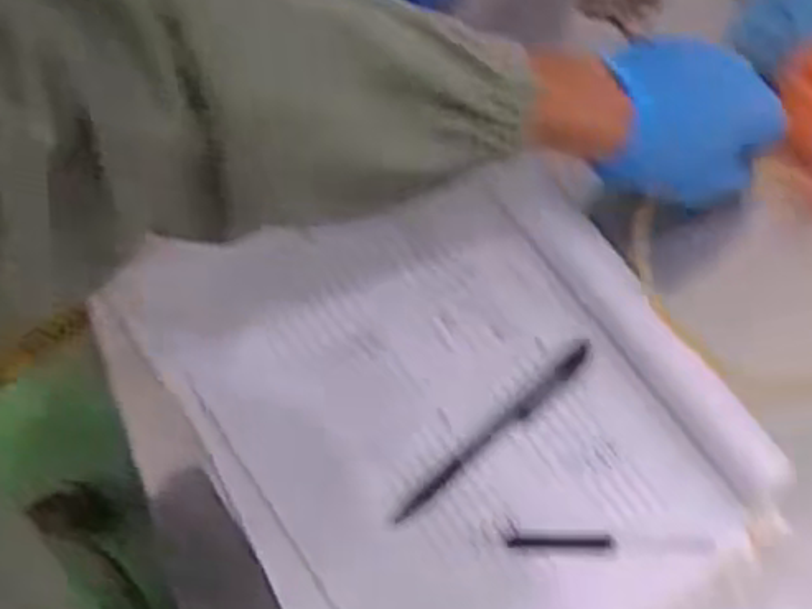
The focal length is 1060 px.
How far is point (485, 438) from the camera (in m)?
0.548
